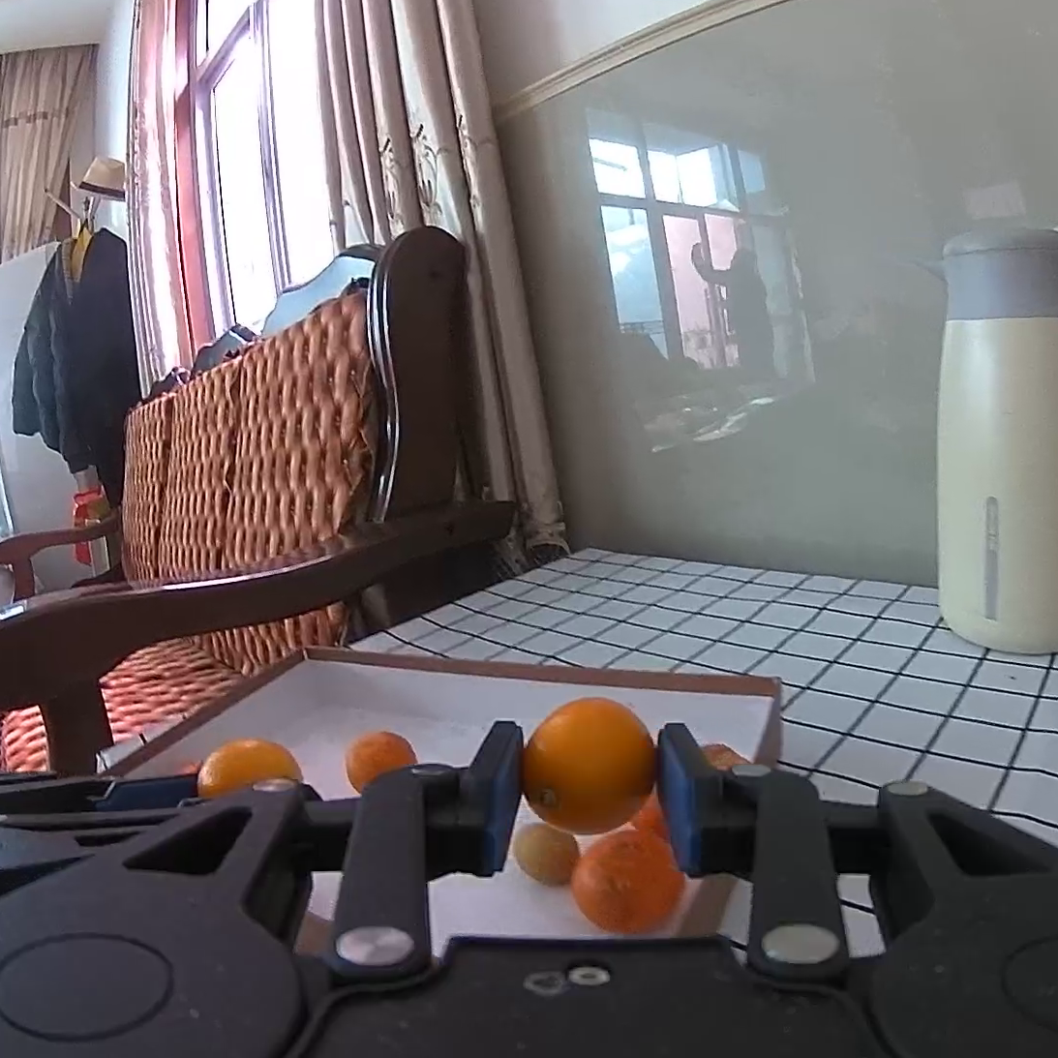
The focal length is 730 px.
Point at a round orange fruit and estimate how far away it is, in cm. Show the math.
Position in the image: (589, 766)
Endpoints: (589, 697), (589, 833)
Span in the image = 833 - 697 = 136 px
Physical span ~ 2.6 cm
Distance from the camera = focal length * physical span / span in the image = 730 * 2.6 / 136 = 14.0 cm
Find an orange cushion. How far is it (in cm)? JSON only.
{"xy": [169, 679], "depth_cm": 102.3}
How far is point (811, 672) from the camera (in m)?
0.45
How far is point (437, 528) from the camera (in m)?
0.74
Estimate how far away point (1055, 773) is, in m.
0.29
